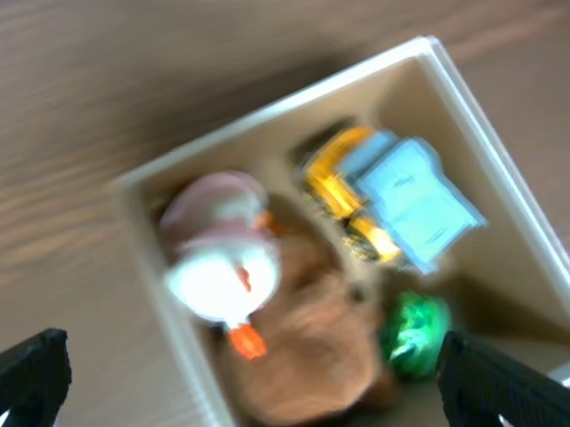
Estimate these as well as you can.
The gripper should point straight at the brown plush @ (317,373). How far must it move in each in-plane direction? right: 3.8 cm; down: 9.5 cm
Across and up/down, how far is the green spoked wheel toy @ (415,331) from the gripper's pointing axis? right: 11.2 cm; down: 11.1 cm
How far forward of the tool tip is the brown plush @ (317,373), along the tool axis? around 7.7 cm
